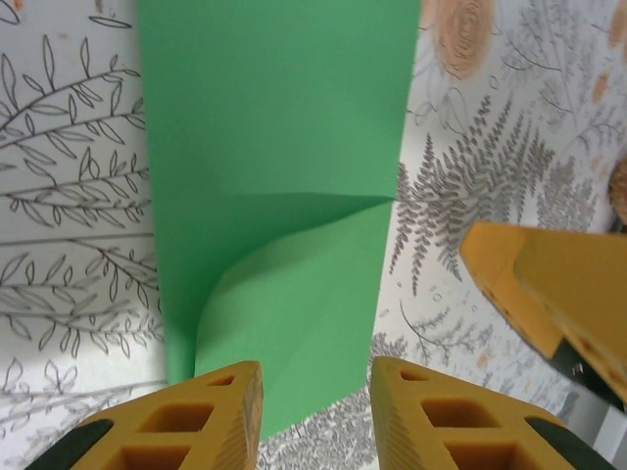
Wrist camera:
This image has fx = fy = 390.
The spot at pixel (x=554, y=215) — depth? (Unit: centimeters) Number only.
28.0
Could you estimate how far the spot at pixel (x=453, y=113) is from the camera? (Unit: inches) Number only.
6.5
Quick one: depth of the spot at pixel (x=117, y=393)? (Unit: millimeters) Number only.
107
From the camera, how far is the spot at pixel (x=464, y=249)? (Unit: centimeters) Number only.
15.9
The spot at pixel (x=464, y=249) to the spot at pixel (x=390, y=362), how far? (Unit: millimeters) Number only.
89
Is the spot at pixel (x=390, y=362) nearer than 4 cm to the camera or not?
No
